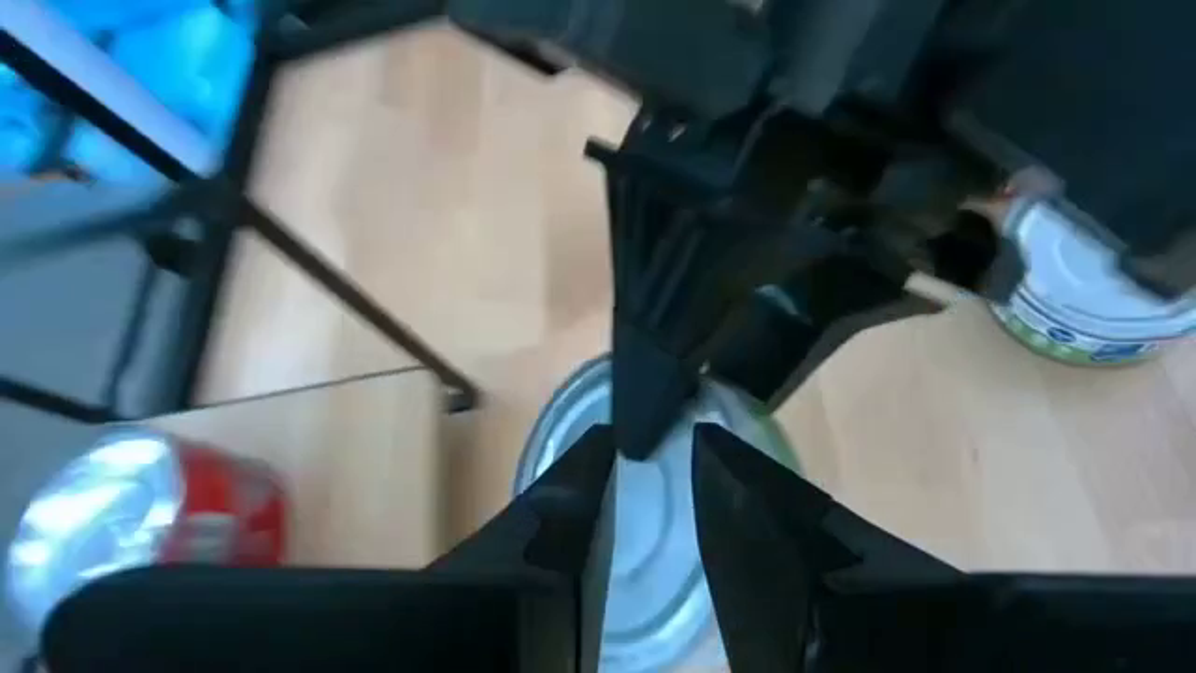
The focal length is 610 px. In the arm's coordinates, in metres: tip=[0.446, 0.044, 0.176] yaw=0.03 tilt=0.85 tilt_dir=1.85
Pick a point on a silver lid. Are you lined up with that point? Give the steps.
Silver lid: at (98, 520)
Spot straight below the gripper: (742, 564)
Error right in the image ≈ -0.243 m
Error up in the image ≈ 0.013 m
Image right, in the arm's axes = (cos(yaw), sin(yaw)) = (cos(0.03), sin(0.03)) = (1.000, 0.030)
Image up, in the arm's axes = (-sin(yaw), cos(yaw)) = (-0.030, 1.000)
Move = error right × image right + error up × image up = -0.243 × (1.000, 0.030) + 0.013 × (-0.030, 1.000) = (-0.243, 0.006) m
Target = tip + move = (0.446, 0.044) + (-0.243, 0.006) = (0.203, 0.050) m
Distance to move = √((-0.243)² + 0.006²) = 0.243 m
Lined up (within 0.02 m)? 0.243 ≥ 0.02, so no
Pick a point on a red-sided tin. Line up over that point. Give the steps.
Red-sided tin: at (156, 501)
Spot straight below the gripper: (742, 564)
Error right in the image ≈ -0.215 m
Error up in the image ≈ 0.019 m
Image right, in the arm's axes = (cos(yaw), sin(yaw)) = (cos(0.03), sin(0.03)) = (1.000, 0.030)
Image up, in the arm's axes = (-sin(yaw), cos(yaw)) = (-0.030, 1.000)
Move = error right × image right + error up × image up = -0.215 × (1.000, 0.030) + 0.019 × (-0.030, 1.000) = (-0.216, 0.013) m
Target = tip + move = (0.446, 0.044) + (-0.216, 0.013) = (0.230, 0.057) m
Distance to move = √((-0.216)² + 0.013²) = 0.216 m
Lined up to begin with (within 0.02 m)? 0.216 ≥ 0.02, so no
